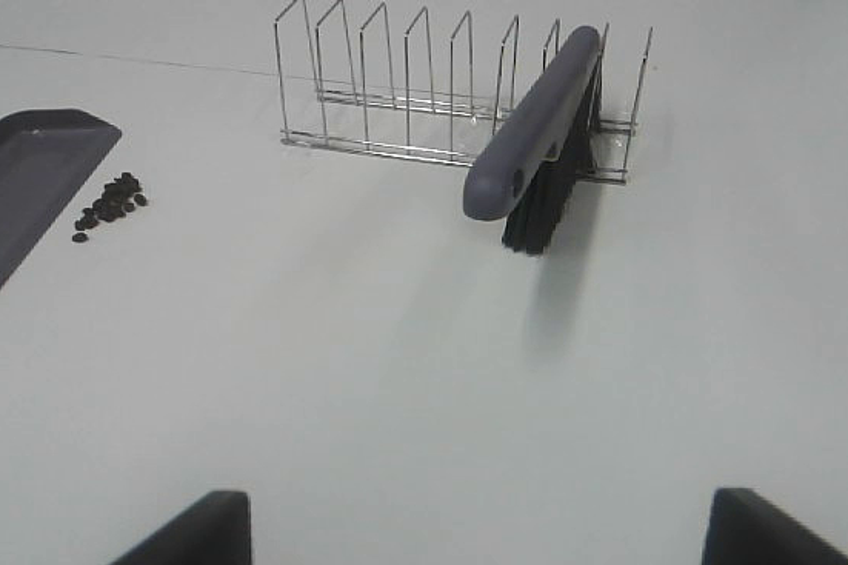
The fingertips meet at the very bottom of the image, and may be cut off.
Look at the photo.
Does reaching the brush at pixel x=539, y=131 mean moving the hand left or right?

Right

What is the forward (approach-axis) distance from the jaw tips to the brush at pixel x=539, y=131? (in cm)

Around 36.6 centimetres

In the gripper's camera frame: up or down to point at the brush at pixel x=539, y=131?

Up

